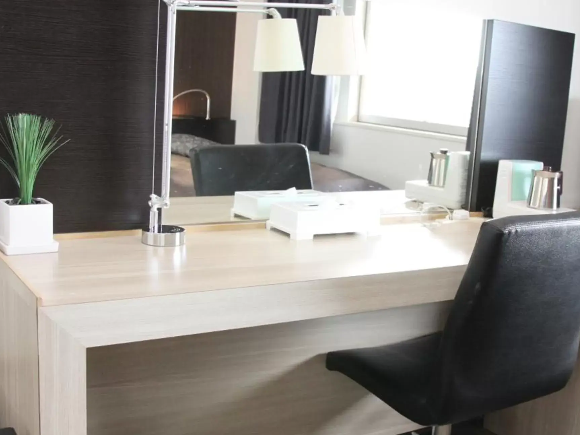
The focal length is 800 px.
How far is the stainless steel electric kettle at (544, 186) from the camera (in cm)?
246.9
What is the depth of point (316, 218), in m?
2.17
